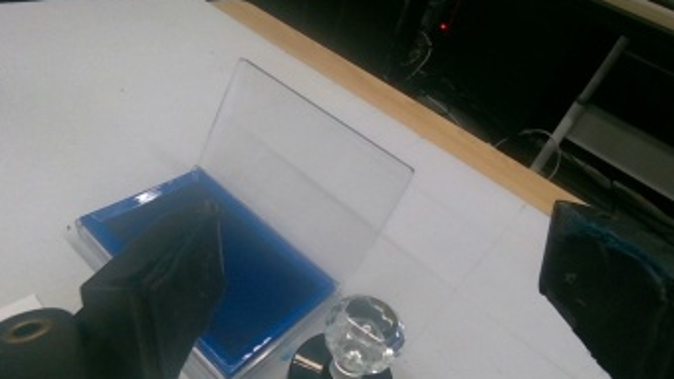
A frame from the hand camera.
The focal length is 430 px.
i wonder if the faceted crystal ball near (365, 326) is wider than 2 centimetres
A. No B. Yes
B
